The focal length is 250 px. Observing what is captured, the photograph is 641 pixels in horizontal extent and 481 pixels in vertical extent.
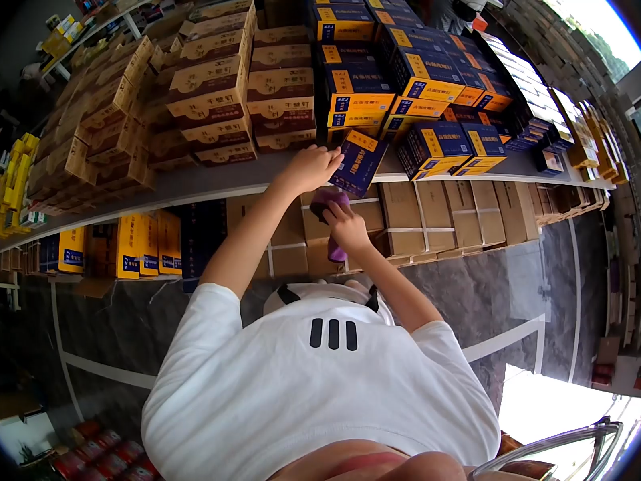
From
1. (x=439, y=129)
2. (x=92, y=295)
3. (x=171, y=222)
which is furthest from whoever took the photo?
(x=171, y=222)

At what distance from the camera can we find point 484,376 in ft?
5.105

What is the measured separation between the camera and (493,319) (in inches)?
63.54

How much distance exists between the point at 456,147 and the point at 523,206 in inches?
31.78

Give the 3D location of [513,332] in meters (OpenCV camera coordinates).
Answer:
(1.769, 0.841, 1.620)

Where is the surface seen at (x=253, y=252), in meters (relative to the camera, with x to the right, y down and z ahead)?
(-0.112, 0.021, 0.401)

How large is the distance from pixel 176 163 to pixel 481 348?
90.87 inches

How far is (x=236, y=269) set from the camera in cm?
38.8

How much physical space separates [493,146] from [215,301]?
67.7 centimetres

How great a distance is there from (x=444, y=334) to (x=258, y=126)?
1.808 ft

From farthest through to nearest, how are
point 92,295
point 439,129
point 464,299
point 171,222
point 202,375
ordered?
1. point 464,299
2. point 171,222
3. point 92,295
4. point 439,129
5. point 202,375

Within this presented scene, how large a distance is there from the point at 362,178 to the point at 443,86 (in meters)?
0.260

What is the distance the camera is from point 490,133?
1.537ft

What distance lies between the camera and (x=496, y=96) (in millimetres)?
472

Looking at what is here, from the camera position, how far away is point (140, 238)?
99.2 cm

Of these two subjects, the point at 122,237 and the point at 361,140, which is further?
the point at 122,237

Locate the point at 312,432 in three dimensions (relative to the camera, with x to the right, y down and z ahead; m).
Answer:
(-0.006, 0.162, 0.161)

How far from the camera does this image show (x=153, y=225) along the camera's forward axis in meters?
1.133

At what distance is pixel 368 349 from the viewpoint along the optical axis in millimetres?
277

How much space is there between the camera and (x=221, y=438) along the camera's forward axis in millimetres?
151

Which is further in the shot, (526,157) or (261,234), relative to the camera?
(526,157)

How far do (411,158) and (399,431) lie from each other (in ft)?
1.708

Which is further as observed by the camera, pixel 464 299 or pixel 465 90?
pixel 464 299
